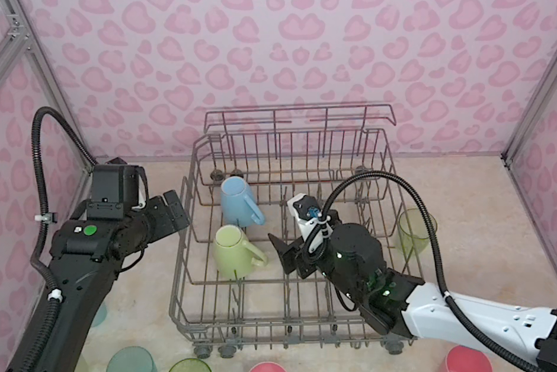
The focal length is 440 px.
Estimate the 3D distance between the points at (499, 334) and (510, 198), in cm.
75.5
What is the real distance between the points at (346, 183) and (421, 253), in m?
0.47
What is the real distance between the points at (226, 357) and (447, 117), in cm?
81.5
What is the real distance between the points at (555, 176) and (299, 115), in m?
0.65
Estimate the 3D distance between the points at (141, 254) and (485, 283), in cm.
75.1
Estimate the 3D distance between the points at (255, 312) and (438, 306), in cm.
46.2
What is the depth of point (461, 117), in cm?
116.7
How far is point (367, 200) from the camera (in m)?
1.08
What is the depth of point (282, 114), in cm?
115.8
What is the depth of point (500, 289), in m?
0.98
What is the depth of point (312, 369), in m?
0.87
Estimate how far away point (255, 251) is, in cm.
90.7
